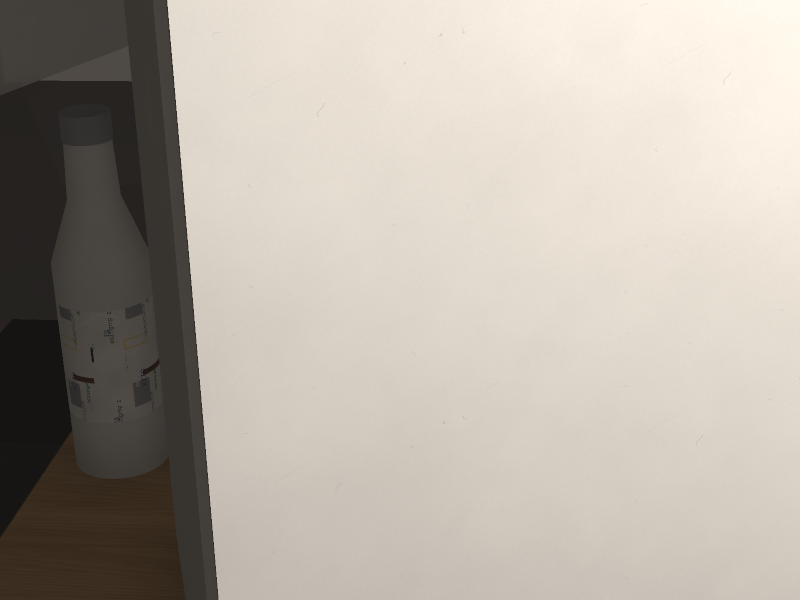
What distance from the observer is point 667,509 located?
0.468 metres

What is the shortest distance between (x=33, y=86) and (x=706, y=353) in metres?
5.341

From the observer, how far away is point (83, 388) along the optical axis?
33.30 inches

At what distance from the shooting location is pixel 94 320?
824 mm

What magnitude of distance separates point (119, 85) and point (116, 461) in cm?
479.6

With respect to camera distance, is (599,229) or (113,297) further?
(113,297)

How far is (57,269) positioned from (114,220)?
0.046 meters

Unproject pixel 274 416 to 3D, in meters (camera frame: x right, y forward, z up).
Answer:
(-0.038, 0.420, -0.036)

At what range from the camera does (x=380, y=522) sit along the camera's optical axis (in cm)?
44.4

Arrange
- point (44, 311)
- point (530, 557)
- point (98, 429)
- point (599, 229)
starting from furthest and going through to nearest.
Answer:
point (44, 311) > point (98, 429) > point (530, 557) > point (599, 229)

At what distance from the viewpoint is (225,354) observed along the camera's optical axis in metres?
0.409

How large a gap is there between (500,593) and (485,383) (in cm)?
8.1

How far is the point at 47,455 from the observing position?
222.3 cm

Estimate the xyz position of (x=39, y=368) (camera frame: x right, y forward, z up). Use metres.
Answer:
(-0.651, 2.478, -0.124)

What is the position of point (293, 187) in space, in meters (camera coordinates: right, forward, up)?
(-0.031, 0.393, 0.032)

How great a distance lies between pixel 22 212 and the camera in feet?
13.406

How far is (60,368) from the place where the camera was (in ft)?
8.123

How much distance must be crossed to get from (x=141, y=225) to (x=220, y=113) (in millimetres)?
3653

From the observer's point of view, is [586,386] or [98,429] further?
[98,429]

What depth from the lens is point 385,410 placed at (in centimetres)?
42.8

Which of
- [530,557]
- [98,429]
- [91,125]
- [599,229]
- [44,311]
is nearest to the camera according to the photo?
[599,229]

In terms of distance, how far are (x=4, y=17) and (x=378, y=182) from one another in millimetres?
5261
